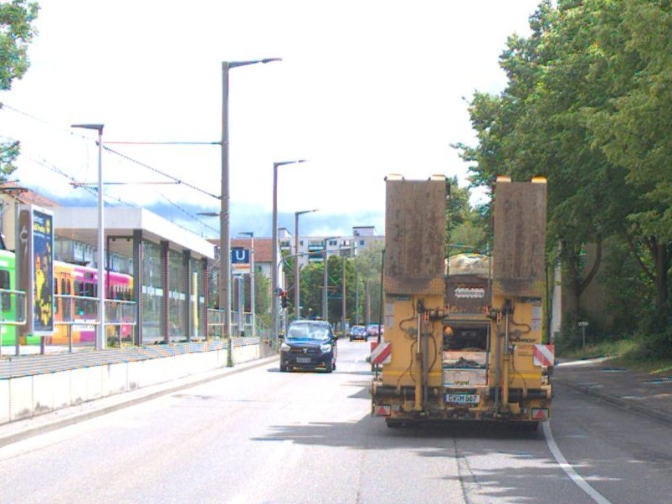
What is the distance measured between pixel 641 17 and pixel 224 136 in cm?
2562

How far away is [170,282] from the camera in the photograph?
32720mm

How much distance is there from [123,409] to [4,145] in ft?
99.8

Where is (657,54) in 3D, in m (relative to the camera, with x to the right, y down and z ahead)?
(5.05, -2.97, 21.10)

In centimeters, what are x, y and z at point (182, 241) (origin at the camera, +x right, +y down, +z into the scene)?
(-377, -23, 3396)

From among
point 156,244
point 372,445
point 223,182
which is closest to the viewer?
point 372,445

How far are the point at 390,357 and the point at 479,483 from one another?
5.24 meters

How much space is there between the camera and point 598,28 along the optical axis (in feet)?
98.8

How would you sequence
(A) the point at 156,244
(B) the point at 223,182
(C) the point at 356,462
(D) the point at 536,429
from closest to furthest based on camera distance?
(C) the point at 356,462
(D) the point at 536,429
(A) the point at 156,244
(B) the point at 223,182

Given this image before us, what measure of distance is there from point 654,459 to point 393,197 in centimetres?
491

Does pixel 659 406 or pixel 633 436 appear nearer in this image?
pixel 633 436

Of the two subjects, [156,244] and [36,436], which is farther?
[156,244]

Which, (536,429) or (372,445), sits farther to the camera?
(536,429)

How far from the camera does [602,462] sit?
50.5 feet

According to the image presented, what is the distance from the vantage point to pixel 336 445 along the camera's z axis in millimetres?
17293

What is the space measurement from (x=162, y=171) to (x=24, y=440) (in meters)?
28.3

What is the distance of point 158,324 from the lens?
32211mm

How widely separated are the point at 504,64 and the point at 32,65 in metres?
17.3

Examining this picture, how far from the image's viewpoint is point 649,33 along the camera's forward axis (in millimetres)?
20593

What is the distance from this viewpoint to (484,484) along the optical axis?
13.1 meters

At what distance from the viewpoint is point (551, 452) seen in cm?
1667

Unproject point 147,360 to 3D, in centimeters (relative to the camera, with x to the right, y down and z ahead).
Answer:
(-400, 222, 2920)

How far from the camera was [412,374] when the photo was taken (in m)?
18.4
